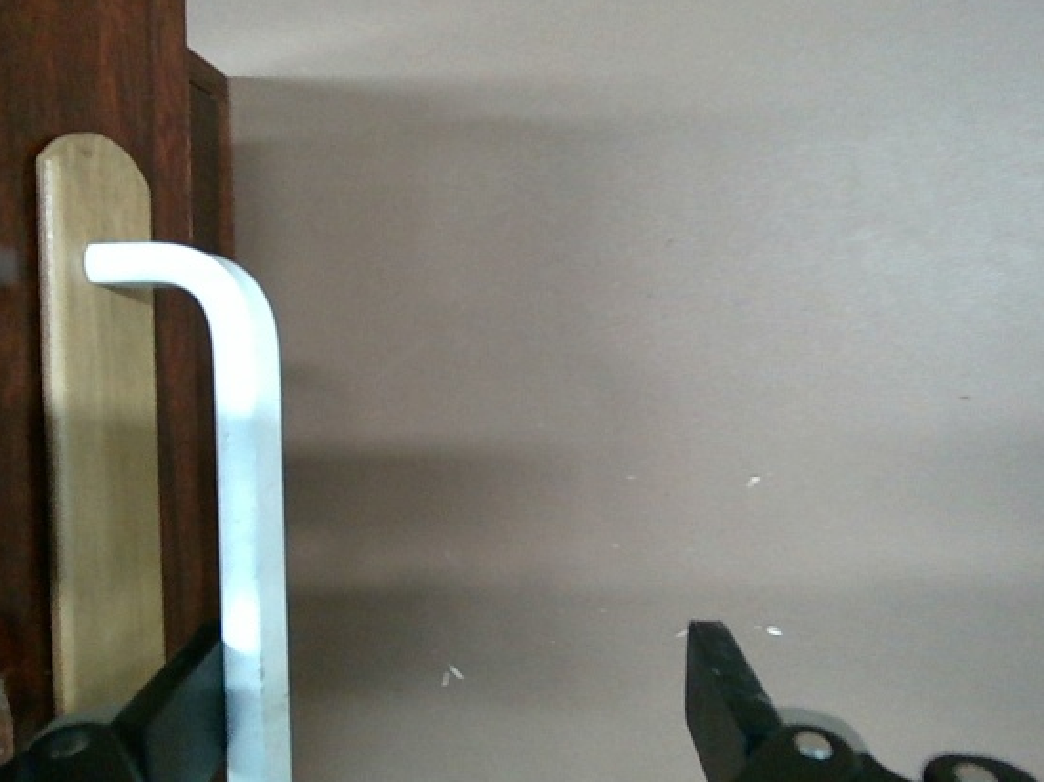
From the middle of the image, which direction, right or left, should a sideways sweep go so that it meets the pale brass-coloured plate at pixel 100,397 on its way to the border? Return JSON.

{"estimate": "left"}

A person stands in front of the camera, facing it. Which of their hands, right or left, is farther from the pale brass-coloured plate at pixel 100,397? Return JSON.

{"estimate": "left"}

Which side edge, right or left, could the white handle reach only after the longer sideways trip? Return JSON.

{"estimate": "right"}

